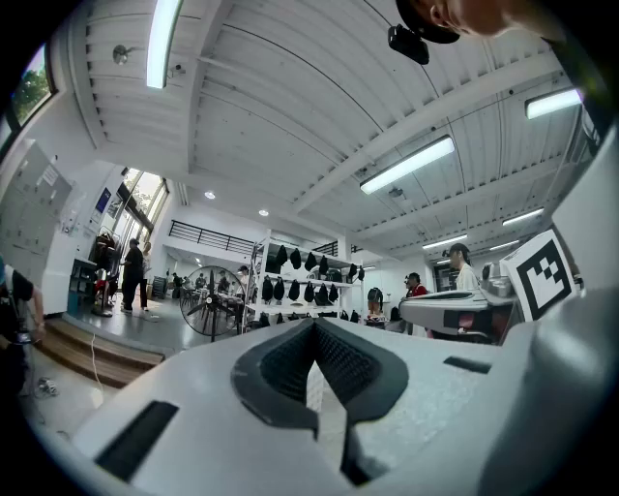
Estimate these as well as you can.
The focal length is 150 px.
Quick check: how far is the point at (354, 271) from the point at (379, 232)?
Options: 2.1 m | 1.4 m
1.4 m
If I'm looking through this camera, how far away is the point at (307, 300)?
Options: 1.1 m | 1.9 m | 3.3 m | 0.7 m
1.9 m
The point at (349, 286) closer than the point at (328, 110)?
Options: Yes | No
No
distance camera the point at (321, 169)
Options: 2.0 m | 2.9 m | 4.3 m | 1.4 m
2.0 m
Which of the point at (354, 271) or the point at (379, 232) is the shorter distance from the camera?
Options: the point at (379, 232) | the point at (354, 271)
the point at (354, 271)
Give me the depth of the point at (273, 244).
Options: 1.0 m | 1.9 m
1.9 m
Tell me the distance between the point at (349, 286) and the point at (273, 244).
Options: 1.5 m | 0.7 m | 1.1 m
1.5 m
